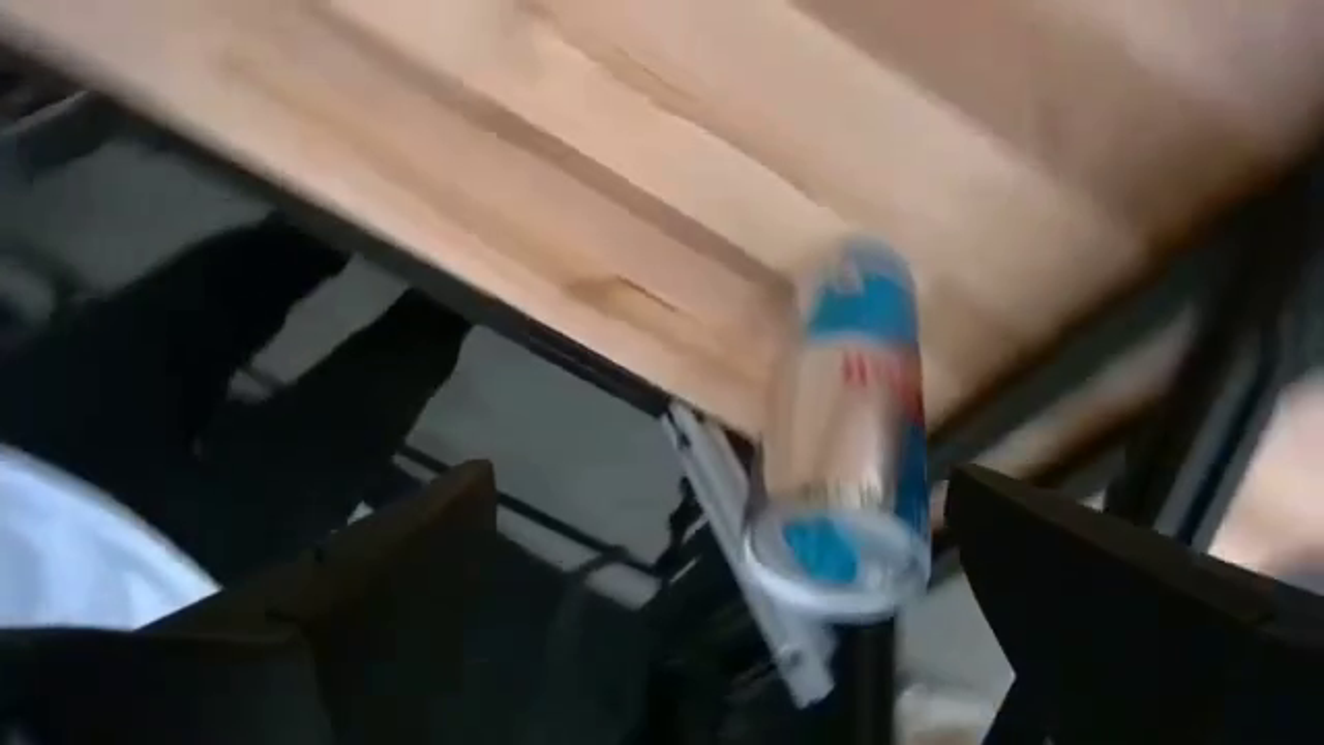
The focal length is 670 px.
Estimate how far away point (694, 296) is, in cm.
30.1
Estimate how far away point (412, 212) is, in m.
0.307
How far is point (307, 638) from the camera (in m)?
0.058
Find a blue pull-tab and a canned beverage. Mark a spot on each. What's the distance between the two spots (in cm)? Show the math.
Blue pull-tab: pixel (816, 539), depth ≈ 18.8 cm
Canned beverage: pixel (838, 499), depth ≈ 18.2 cm
Offset across the image ≈ 1.3 cm
Depth offset = 18.8 - 18.2 = 0.6 cm
Straight-line distance = √(offset across the image² + depth offset²) = √(1.3² + 0.6²) = 1.4 cm
